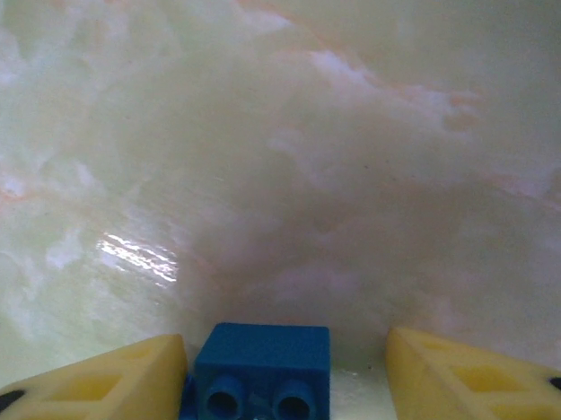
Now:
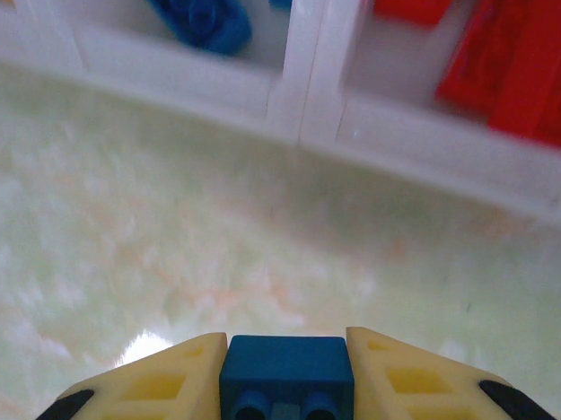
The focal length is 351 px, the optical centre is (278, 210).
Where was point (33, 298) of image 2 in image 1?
out of view
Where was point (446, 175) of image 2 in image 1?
out of view
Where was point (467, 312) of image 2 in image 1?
out of view
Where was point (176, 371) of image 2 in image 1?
on the gripper
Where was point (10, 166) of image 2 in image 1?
out of view
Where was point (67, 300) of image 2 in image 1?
out of view
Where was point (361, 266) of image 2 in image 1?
out of view
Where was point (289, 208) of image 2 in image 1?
out of view
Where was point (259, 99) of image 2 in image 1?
out of view
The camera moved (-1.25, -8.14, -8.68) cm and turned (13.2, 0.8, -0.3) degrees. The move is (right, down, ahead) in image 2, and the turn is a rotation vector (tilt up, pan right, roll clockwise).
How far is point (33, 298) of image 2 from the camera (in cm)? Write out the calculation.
In image 1: out of view, so can't triangulate
Depth ~ 19.8 cm
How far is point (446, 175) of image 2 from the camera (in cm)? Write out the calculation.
In image 1: out of view, so can't triangulate
Depth ~ 13.9 cm
